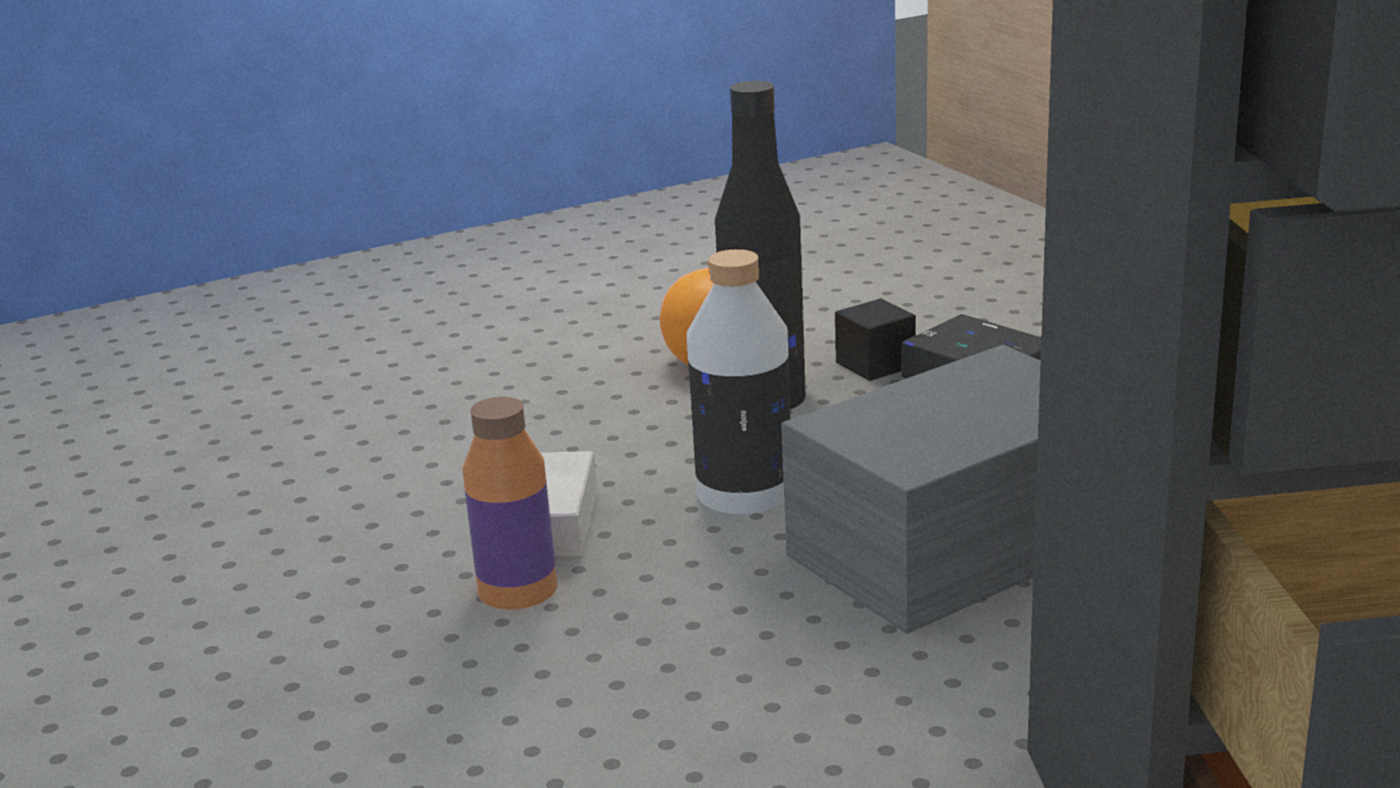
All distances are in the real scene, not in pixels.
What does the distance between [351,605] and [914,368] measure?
1.506 feet

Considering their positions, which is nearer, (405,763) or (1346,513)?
(1346,513)

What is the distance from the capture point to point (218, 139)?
4.834ft

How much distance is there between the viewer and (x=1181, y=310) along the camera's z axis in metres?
0.57

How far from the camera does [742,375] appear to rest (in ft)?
3.37

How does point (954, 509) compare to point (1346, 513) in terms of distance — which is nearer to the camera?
point (1346, 513)

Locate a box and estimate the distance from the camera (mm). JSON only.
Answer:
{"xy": [919, 488], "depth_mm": 899}

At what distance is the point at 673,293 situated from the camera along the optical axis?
49.26 inches

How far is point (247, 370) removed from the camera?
132.4cm

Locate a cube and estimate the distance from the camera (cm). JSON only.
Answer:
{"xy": [872, 338], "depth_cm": 122.8}

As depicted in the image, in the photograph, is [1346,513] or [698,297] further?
[698,297]

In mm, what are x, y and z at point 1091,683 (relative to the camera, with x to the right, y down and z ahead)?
(166, 123, 711)

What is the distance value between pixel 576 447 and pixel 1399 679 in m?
0.71

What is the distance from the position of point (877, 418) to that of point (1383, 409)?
1.382 feet

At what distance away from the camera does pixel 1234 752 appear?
618mm

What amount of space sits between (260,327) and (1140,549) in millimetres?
948

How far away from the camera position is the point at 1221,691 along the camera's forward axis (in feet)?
2.05

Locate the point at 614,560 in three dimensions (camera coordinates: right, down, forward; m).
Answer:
(-0.052, 0.102, 1.024)

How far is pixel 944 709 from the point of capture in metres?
0.87
